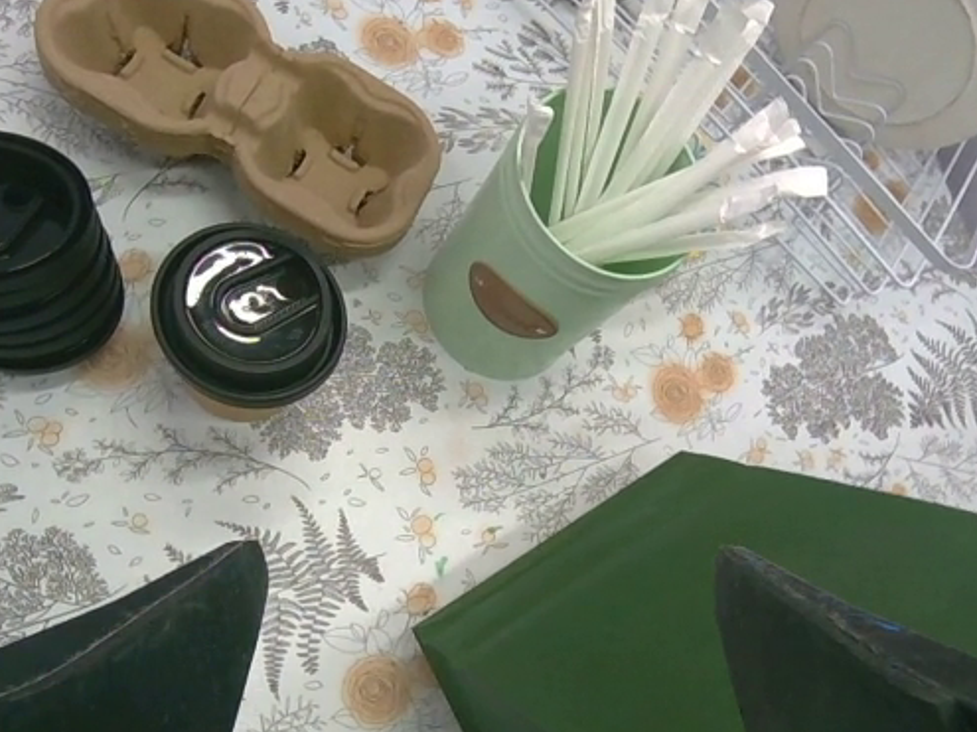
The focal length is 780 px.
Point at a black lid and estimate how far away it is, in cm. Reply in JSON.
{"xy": [247, 310], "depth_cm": 34.9}
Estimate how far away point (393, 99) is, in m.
0.448
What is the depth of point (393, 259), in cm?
49.5
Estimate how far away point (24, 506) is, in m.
0.394
